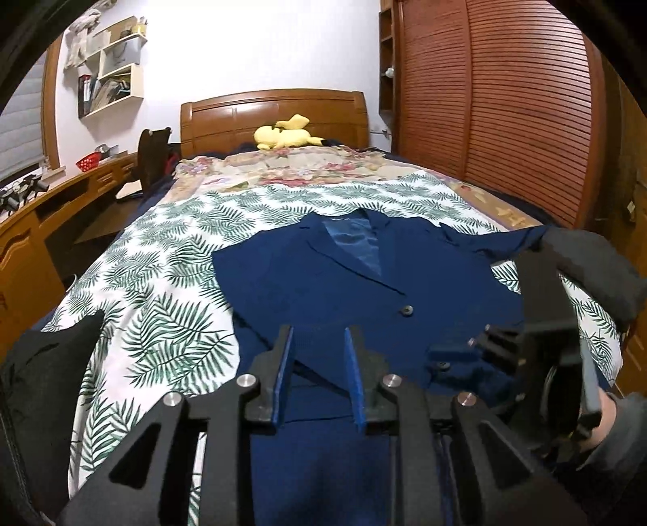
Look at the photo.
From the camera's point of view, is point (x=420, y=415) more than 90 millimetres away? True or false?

false

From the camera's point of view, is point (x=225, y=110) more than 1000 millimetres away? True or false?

true

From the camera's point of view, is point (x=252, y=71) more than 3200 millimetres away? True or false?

false

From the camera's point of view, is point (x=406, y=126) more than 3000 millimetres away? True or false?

false

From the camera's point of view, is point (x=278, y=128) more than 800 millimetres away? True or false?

true

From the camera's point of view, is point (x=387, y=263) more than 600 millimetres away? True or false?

false

